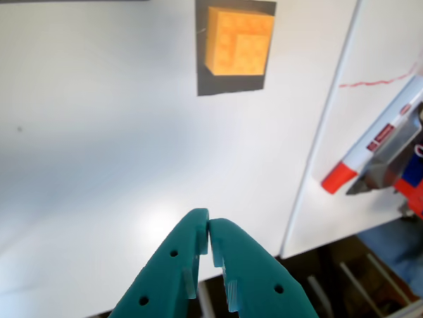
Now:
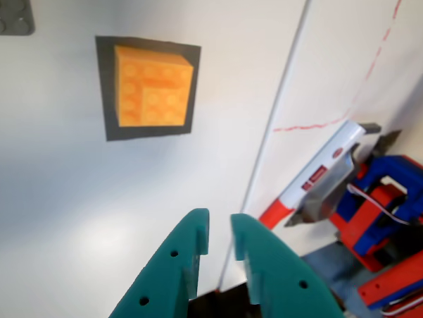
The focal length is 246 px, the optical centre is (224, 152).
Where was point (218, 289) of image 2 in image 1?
[279, 255]
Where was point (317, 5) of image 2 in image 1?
out of view
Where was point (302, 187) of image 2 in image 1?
[368, 147]
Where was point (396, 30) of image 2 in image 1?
out of view
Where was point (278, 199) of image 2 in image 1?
[342, 160]
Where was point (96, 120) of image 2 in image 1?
[190, 76]
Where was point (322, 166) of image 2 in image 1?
[388, 124]
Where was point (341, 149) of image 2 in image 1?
[408, 106]
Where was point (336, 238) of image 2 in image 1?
[400, 214]
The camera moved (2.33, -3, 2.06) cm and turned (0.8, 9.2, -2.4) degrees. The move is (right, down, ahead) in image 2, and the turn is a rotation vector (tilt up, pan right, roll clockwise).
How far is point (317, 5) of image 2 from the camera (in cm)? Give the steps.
In image 1: out of view, so can't triangulate
Depth ≈ 14.6 cm
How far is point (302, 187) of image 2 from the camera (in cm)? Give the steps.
In image 1: (368, 147)
Lens distortion: small
Without the rotation = (368, 147) rotated by (-0.8, -9.2, 2.4) degrees = (319, 155)
Shift in y = 155 − 187 = -32 px
Pixels from centre = 155 − 152 = 3 px
Depth = (focal length × move down − pixels from centre × move ahead) / shift = (246 × (-3) − 3 × 2.06) / (-32) = (-738 − 6.18) / (-32) = -744.18 / (-32) = 23.3 cm
